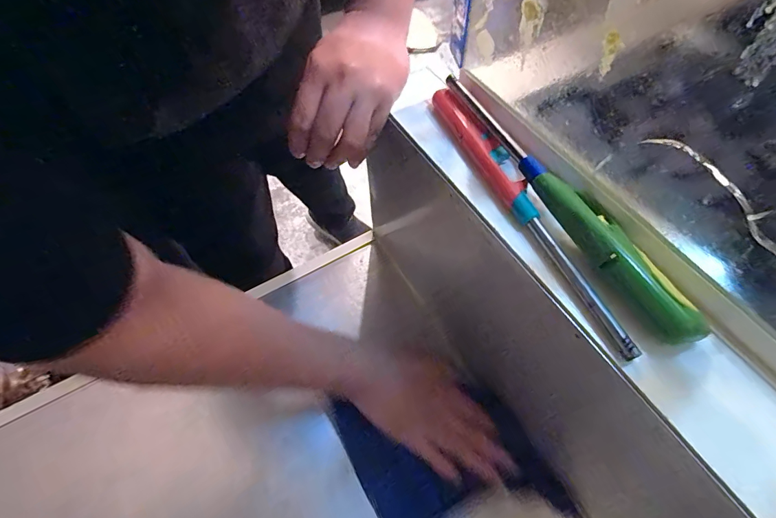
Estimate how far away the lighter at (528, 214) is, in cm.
29.9
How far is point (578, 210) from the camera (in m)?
0.28
